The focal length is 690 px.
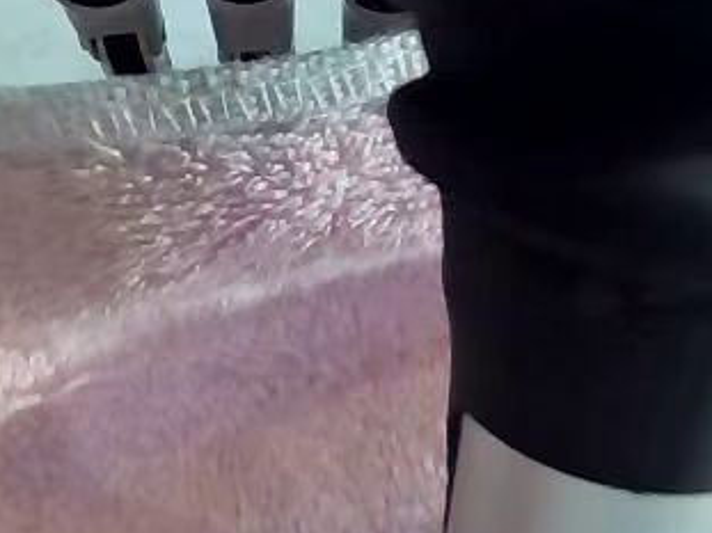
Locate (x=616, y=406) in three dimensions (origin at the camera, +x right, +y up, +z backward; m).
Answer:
(0.022, -0.011, -0.056)

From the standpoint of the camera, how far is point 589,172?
5.0 cm

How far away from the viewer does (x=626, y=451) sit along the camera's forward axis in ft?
0.188

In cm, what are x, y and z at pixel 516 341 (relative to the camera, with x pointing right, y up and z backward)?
(1.4, -0.6, -5.8)

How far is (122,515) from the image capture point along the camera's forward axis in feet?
0.434

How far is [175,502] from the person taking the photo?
130mm

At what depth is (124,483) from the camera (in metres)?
0.132

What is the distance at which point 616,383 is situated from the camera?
0.055 m

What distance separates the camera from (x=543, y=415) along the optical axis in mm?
59

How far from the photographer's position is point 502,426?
6.3cm

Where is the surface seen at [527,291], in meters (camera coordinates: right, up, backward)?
(0.014, -0.002, -0.056)

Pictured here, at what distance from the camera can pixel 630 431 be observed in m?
0.056
